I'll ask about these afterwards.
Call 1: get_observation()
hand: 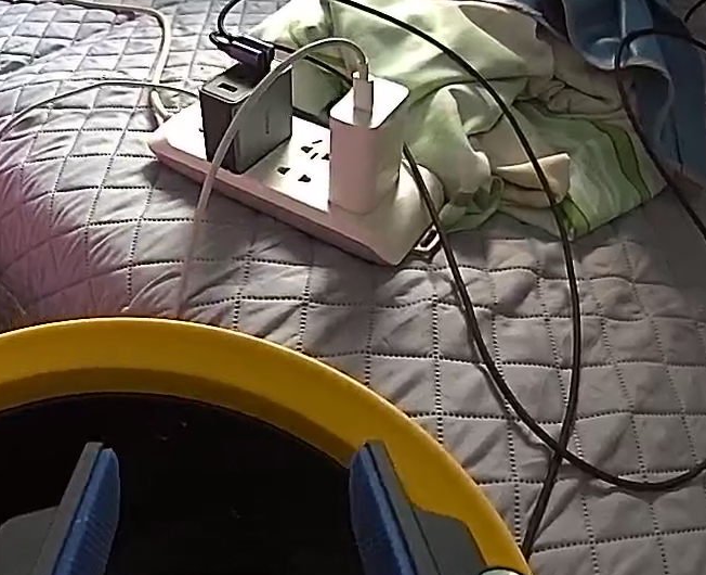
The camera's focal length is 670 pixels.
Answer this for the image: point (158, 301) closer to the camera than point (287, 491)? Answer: No
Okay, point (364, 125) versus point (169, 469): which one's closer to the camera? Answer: Point (169, 469)
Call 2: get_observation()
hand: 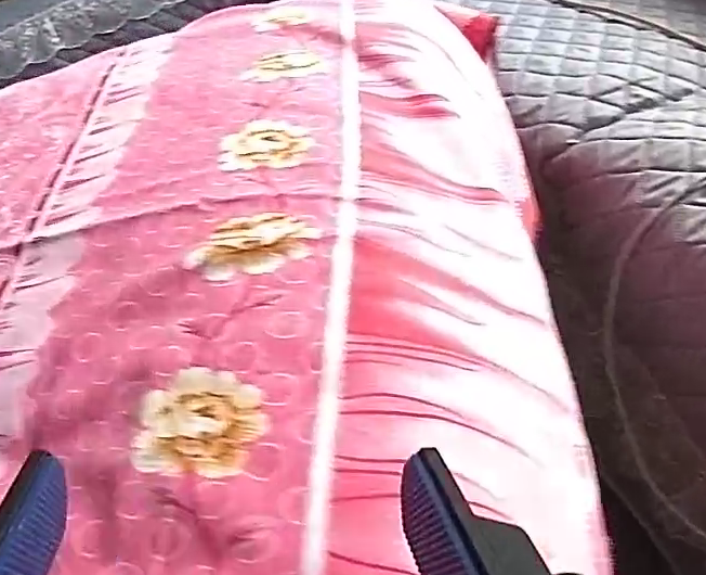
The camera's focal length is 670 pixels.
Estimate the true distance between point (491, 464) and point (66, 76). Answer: Approx. 45.4 centimeters
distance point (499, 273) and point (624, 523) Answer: Approx. 36.0 centimeters
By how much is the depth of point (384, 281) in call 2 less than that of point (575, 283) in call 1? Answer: 10.8 centimeters
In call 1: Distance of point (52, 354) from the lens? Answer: Approx. 21.3 centimeters
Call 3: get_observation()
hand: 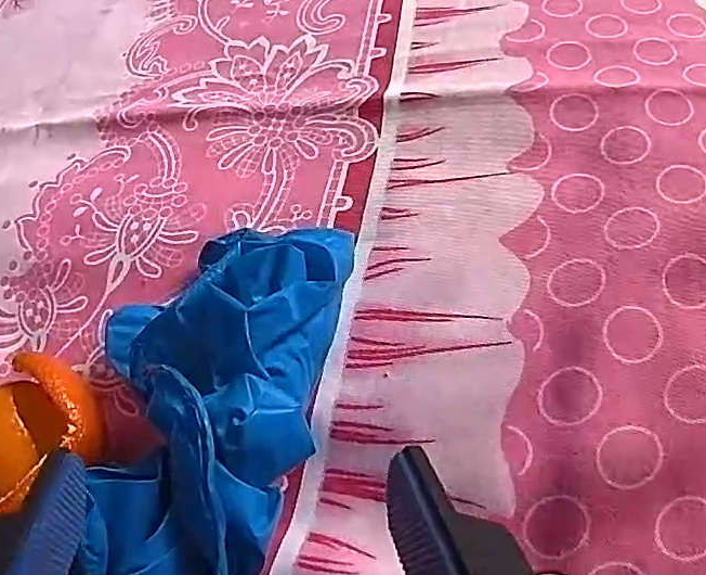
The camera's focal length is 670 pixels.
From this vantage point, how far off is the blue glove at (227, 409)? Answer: Approx. 13.0 centimeters
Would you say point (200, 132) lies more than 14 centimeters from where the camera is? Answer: Yes
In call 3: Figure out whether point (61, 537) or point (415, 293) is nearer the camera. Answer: Point (61, 537)
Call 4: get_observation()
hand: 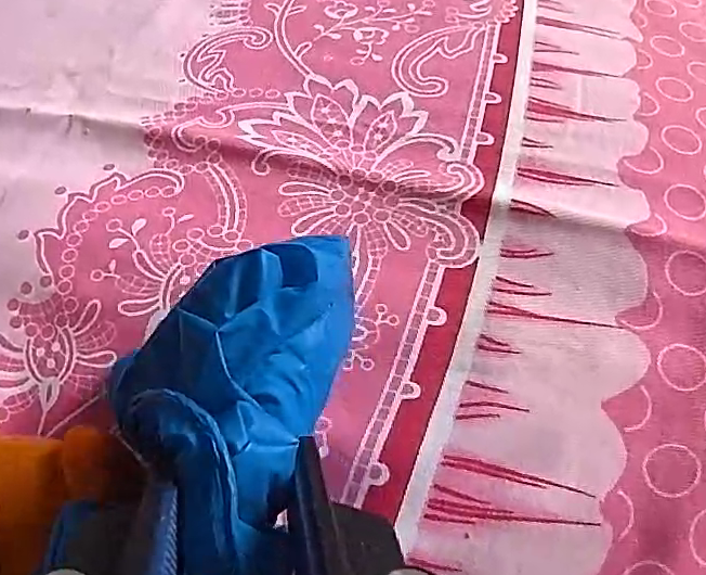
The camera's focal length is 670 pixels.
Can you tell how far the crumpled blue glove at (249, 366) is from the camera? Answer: Approx. 12.0 centimeters
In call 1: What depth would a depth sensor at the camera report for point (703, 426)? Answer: Approx. 32.7 centimeters
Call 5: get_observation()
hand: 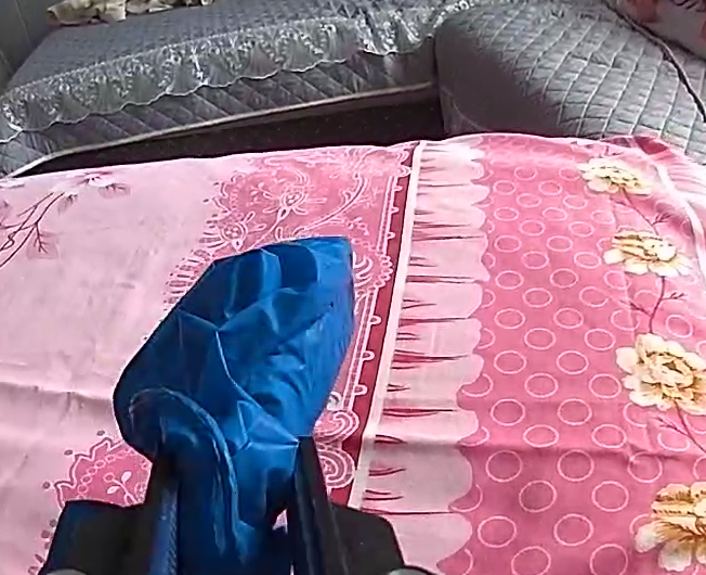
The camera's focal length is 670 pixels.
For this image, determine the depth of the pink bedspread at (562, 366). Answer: Approx. 29.7 centimeters
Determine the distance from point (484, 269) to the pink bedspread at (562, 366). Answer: Approx. 7.9 centimeters
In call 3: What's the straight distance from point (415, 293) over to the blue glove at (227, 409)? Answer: Approx. 6.2 centimeters
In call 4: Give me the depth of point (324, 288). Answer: Approx. 13.4 centimeters
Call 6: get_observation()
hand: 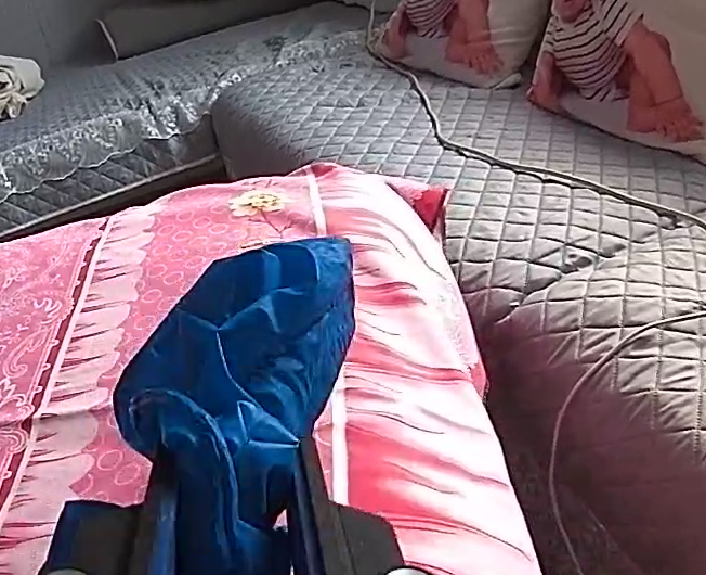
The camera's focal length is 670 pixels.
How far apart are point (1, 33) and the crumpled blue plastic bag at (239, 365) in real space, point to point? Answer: Approx. 232.8 centimeters
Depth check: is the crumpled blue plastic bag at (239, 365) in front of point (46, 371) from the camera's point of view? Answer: Yes
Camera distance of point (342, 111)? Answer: Approx. 108.8 centimeters
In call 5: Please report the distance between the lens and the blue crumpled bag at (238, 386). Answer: Approx. 11.6 centimeters
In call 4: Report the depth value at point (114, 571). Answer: Approx. 7.9 centimeters
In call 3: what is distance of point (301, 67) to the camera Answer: Approx. 23.9 centimeters
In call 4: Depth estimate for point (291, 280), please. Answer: Approx. 13.4 centimeters
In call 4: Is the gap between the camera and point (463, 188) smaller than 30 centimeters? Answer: Yes
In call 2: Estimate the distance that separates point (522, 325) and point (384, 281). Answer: Approx. 7.0 centimeters
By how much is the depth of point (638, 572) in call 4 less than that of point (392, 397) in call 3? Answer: 2.7 centimeters
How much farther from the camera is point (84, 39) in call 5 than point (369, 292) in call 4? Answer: 123.4 centimeters
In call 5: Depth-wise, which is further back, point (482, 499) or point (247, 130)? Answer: Point (247, 130)
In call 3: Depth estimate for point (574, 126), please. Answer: Approx. 18.5 centimeters
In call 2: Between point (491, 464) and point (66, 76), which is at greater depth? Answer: Point (66, 76)
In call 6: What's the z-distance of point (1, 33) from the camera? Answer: Approx. 193.2 centimeters
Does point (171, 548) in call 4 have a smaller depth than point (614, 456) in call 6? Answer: Yes
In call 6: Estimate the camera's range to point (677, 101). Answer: Approx. 80.4 centimeters
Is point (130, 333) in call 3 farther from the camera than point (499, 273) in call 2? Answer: No
